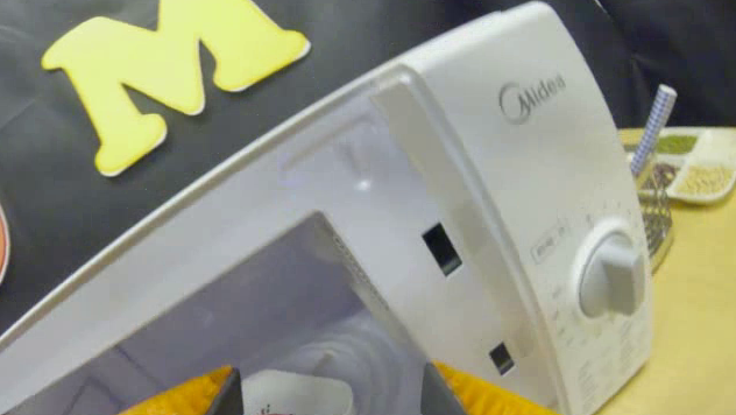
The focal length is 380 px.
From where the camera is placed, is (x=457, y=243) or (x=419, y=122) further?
(x=457, y=243)

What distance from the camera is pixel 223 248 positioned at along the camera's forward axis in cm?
11.1

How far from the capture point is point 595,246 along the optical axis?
12.1 centimetres

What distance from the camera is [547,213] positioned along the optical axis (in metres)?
0.113

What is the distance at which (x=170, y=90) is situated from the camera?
17.40 inches

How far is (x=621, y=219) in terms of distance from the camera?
0.421ft

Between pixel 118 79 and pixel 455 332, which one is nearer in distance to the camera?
pixel 455 332

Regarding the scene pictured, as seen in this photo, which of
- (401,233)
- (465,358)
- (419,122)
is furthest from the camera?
(465,358)

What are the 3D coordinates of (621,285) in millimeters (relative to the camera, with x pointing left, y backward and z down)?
(-96, -115, 30)

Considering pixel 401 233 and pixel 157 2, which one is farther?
pixel 157 2

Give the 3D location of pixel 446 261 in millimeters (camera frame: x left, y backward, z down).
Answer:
(-30, -140, 23)

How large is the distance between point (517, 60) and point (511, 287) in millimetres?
86

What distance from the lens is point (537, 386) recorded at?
0.547 feet

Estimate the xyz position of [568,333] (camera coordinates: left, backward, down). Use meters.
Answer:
(-0.082, -0.127, 0.055)

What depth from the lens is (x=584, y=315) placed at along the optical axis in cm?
12.7

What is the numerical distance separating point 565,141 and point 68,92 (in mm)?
594

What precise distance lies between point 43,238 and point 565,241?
585 millimetres

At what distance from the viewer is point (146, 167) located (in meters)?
0.440

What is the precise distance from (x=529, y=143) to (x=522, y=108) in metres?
0.012

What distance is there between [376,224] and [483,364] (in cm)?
9.7

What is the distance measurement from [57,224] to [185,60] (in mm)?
322

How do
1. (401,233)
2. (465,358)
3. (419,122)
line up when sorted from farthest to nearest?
(465,358) > (401,233) > (419,122)

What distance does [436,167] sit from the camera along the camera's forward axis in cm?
11.7
